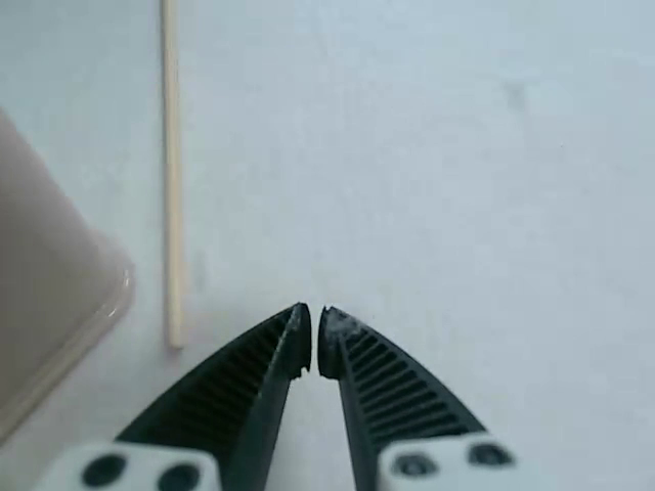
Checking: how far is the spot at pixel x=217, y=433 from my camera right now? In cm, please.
8.4
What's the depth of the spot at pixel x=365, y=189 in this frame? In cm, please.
19.8
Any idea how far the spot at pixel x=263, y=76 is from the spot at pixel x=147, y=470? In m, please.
0.190
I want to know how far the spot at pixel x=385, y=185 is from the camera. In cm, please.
20.0
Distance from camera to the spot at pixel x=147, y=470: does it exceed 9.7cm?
no
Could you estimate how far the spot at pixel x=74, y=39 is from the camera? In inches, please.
8.7
